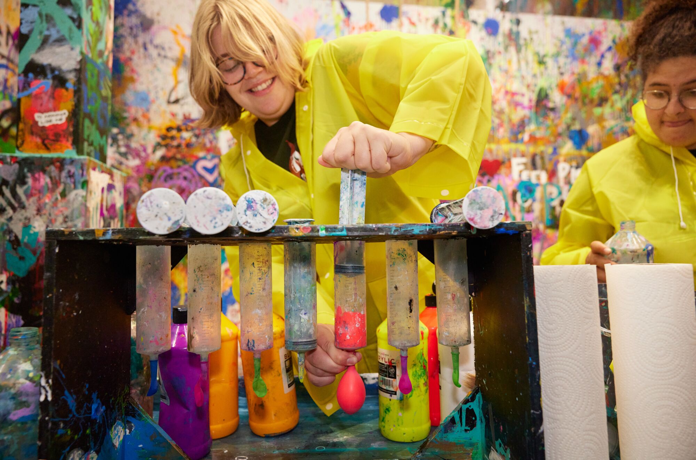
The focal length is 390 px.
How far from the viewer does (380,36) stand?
1.06m

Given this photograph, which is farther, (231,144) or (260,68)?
(231,144)

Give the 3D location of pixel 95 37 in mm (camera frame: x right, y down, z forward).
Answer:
(-1147, -875, 1759)

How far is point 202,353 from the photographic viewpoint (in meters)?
0.78

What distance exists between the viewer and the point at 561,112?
233 cm

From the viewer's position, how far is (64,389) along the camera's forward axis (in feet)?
2.13

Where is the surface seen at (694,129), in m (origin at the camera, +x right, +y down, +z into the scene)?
(1.18, -0.34, 1.32)

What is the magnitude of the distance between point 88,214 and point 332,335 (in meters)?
1.21

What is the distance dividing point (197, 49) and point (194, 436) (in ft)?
3.36

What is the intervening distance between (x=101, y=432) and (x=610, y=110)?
2.84m

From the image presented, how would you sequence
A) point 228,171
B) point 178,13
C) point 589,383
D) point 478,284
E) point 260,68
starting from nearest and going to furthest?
point 589,383 < point 478,284 < point 260,68 < point 228,171 < point 178,13

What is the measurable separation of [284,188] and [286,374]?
58 centimetres

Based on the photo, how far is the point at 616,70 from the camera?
2.35 meters

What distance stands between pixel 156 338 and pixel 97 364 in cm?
11

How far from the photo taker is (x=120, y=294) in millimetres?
822

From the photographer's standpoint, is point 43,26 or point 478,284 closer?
point 478,284

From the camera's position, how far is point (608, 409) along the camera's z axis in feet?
2.64

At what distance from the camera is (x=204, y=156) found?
6.98 ft

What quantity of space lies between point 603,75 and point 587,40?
0.24 metres

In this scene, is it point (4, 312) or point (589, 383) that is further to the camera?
point (4, 312)

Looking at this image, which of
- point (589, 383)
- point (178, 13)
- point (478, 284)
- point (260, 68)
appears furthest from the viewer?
point (178, 13)

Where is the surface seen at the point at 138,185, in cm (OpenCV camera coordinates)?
(-110, -24, 204)

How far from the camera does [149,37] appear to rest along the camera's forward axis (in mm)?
2051
